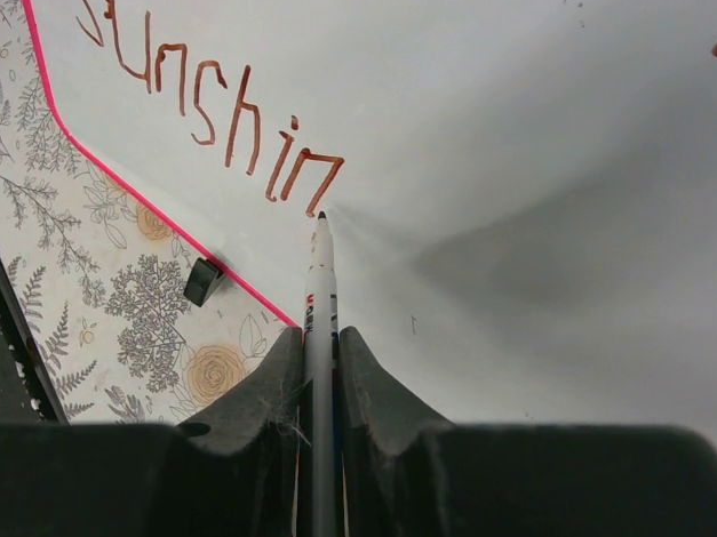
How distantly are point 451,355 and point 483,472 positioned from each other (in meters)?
0.178

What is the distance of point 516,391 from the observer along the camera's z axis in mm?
197

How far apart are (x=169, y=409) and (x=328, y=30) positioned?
0.807 feet

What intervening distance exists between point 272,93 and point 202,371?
0.616 ft

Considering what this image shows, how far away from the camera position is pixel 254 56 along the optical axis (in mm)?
169

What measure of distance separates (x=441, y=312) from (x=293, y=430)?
0.113 m

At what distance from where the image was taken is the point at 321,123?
0.562 feet

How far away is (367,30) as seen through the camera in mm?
141

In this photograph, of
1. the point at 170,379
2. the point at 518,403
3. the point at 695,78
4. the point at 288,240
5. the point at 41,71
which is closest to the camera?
the point at 695,78

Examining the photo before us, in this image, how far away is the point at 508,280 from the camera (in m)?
0.167

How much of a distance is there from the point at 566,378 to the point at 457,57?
115 mm

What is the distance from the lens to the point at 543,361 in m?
0.180

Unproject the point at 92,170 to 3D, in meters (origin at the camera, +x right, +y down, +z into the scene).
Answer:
(-0.173, -0.063, 0.308)

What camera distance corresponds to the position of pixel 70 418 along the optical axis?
1.011ft

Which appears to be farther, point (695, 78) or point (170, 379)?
point (170, 379)

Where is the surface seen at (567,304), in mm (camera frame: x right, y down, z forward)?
(65, 11, 159)

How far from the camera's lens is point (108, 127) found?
24.7 centimetres

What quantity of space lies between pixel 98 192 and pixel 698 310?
314mm

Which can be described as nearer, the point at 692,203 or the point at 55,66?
the point at 692,203

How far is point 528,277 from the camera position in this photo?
161 mm

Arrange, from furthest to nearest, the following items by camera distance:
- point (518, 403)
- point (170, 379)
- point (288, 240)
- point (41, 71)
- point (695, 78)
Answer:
1. point (170, 379)
2. point (41, 71)
3. point (288, 240)
4. point (518, 403)
5. point (695, 78)

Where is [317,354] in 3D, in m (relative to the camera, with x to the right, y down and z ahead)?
(-0.011, 0.022, 0.126)

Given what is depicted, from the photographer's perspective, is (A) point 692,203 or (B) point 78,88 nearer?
(A) point 692,203
